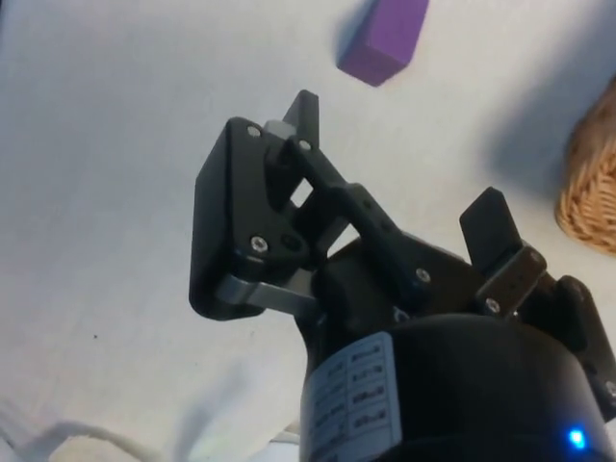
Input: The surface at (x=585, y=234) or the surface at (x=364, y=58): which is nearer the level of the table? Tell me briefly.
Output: Of the surface at (x=585, y=234) and the surface at (x=364, y=58), the surface at (x=364, y=58) is lower.
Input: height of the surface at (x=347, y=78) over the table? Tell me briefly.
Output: Relative to the table, the height of the surface at (x=347, y=78) is 0.0 inches.
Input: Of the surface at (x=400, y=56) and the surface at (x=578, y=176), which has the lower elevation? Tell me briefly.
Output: Of the surface at (x=400, y=56) and the surface at (x=578, y=176), the surface at (x=400, y=56) is lower.
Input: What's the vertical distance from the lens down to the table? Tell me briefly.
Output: The camera is 13.6 inches above the table.
